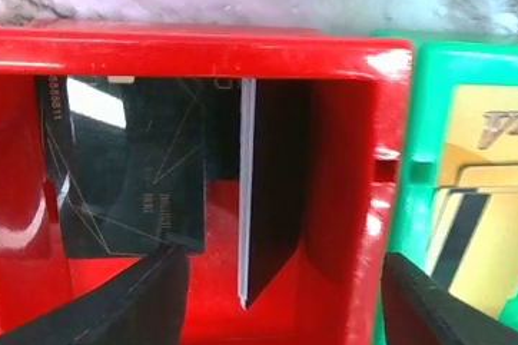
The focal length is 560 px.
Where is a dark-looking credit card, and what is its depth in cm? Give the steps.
Location: (125, 159)
Endpoints: (46, 167), (205, 167)
Span in the image = 205 - 46 = 159 px
Actual span ≈ 5.6 cm
Distance = focal length · actual span / span in the image = 560 · 5.6 / 159 = 19.7 cm
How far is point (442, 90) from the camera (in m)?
0.147
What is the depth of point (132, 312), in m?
0.103
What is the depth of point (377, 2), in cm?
21.3
